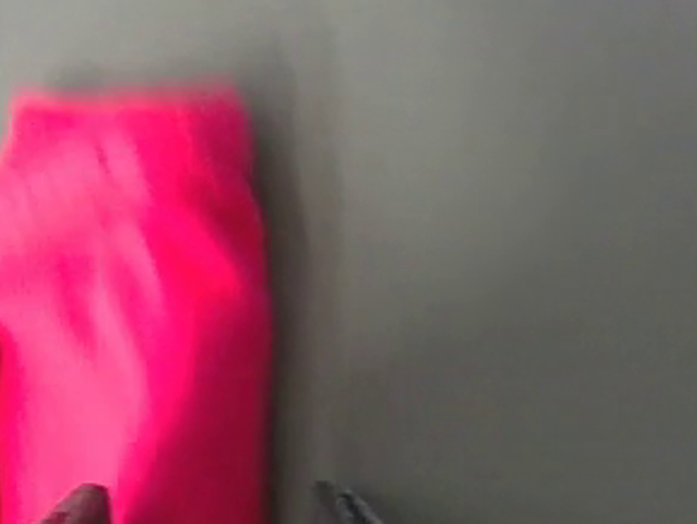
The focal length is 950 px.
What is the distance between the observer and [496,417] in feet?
0.431

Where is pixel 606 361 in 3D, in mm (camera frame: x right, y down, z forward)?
(32, 13, 123)

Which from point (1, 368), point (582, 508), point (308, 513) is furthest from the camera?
point (1, 368)

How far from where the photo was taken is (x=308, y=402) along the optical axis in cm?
14.7

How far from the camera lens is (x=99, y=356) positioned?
0.493 feet

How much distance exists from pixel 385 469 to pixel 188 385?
0.106 feet

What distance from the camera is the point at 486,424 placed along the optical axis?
0.132 m

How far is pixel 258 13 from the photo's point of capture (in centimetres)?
15.2

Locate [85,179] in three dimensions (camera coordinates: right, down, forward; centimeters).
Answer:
(-4.3, -1.3, 15.1)

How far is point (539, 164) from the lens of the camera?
12.8 cm

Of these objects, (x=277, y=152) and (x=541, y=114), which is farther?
(x=277, y=152)

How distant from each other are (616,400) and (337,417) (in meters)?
0.042

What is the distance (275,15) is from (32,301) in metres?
0.063

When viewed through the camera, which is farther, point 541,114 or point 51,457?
point 51,457

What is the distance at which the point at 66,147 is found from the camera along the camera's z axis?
154 millimetres

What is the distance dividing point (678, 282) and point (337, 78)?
5.7 cm

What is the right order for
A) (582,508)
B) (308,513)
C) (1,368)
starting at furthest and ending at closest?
(1,368) → (308,513) → (582,508)

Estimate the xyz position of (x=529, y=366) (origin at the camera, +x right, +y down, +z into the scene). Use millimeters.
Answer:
(24, 14, 129)

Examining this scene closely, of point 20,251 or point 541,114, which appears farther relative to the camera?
point 20,251

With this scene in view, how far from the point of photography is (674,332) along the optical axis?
0.391 ft

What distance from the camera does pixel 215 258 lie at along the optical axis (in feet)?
0.462

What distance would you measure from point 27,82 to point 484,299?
4.08 inches
